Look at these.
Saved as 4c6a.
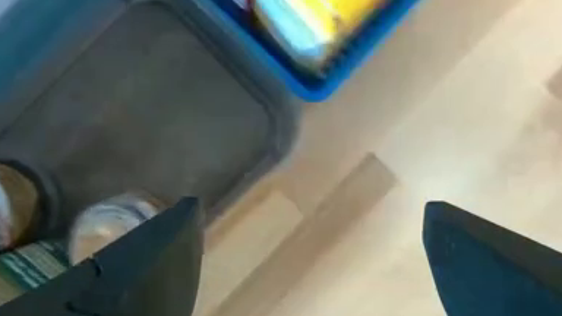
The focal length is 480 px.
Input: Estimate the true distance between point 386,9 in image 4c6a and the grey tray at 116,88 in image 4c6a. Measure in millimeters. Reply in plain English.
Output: Roughly 157 mm in a straight line.
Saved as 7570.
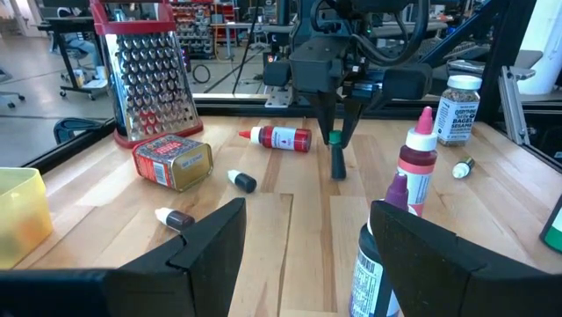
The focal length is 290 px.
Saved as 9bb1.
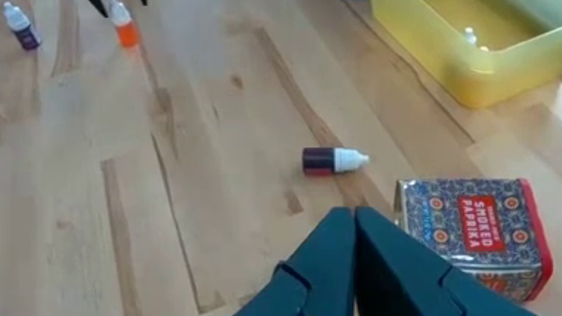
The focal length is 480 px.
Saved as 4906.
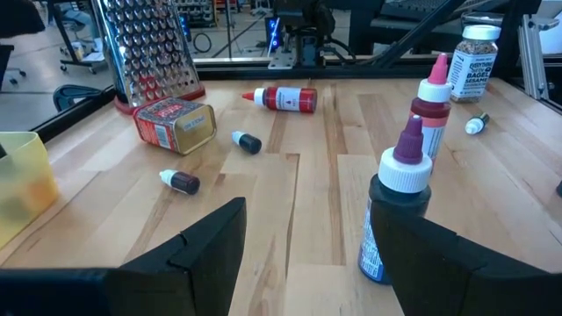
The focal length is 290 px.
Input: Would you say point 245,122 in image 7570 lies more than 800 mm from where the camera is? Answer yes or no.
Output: No
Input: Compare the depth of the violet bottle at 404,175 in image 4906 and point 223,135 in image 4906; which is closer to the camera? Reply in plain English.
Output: The nearer one is the violet bottle at 404,175 in image 4906.
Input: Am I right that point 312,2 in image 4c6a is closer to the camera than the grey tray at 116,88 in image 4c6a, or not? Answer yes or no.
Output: Yes
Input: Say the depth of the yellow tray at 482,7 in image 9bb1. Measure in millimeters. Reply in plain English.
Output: That's 469 mm.
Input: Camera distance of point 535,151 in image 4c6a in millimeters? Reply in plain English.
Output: I'd estimate 267 mm.
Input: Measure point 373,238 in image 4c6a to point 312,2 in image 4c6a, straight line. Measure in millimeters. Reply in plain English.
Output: It's about 163 mm.
